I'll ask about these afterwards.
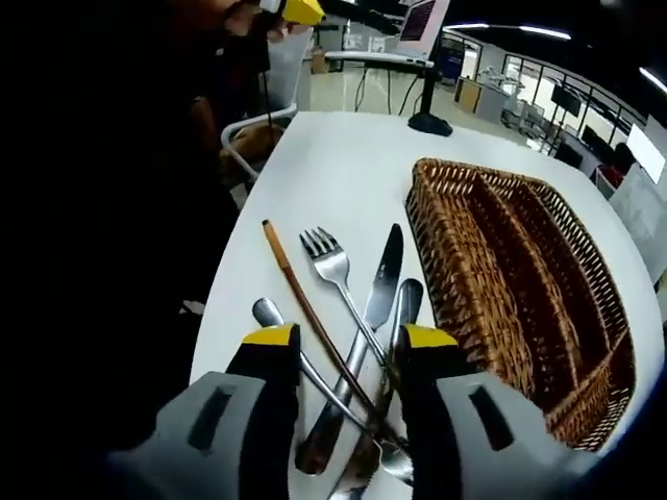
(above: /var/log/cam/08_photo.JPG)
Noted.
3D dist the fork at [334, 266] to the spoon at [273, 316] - 0.061 m.
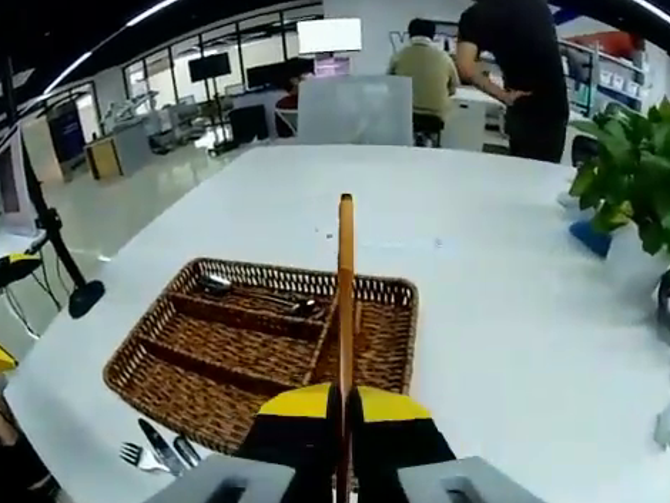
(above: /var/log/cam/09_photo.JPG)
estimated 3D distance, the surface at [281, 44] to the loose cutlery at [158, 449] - 5.922 m.
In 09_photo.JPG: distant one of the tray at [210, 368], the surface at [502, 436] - The tray at [210, 368].
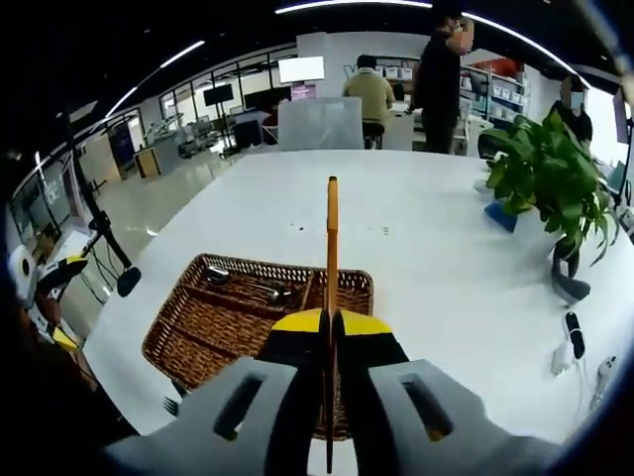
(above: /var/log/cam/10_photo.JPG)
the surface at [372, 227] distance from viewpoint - 0.501 m.
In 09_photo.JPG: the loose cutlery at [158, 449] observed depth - 0.244 m.
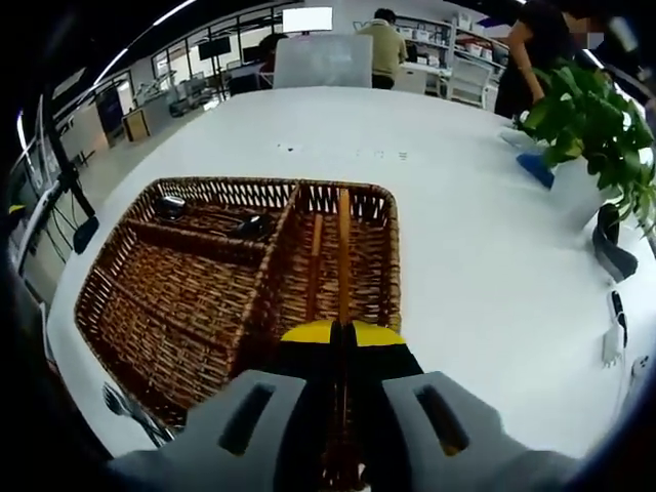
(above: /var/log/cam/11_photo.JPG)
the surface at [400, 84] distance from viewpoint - 2.074 m.
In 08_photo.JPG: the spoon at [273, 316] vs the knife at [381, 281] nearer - The spoon.
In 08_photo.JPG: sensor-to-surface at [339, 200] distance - 0.240 m.
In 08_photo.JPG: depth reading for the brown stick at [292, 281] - 0.166 m.
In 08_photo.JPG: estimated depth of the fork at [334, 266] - 0.173 m.
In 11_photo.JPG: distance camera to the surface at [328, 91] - 0.720 m.
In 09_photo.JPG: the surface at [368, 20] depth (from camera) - 4.022 m.
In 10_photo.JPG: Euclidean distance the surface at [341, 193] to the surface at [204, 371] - 0.577 m.
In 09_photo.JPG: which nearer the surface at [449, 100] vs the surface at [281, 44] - The surface at [449, 100].
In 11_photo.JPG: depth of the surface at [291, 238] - 0.200 m.
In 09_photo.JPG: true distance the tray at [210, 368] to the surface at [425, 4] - 5.548 m.
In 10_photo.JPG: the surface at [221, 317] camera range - 0.305 m.
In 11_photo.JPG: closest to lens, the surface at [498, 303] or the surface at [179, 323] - The surface at [179, 323].
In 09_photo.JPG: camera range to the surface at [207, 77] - 3.345 m.
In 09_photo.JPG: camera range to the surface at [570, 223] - 0.558 m.
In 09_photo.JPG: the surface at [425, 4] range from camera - 3.554 m.
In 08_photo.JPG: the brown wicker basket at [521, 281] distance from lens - 0.144 m.
